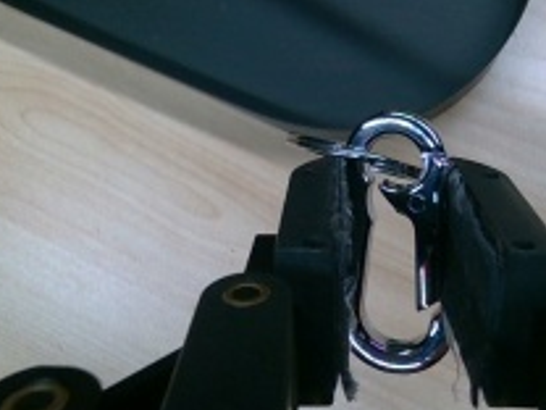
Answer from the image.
The distance between the camera and the surface at (502, 201) comes out to 0.084 m.
The camera is separated from the surface at (248, 77) by 0.250 m.
The estimated depth of the surface at (137, 159) from the camera is 0.262 m.
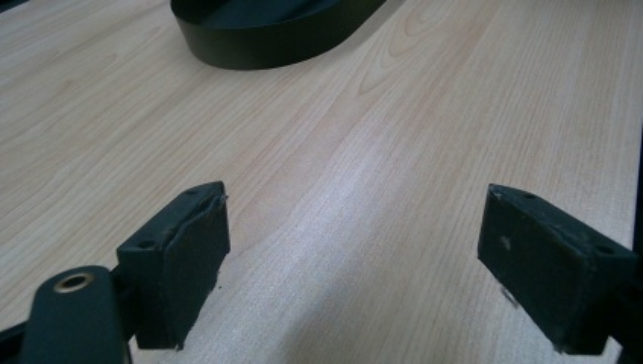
The distance between the camera and the surface at (119, 105) comes out to 0.232 m.
The camera is separated from the surface at (167, 167) by 0.186 m.
The estimated depth of the surface at (217, 190) from the camera is 0.093 m.
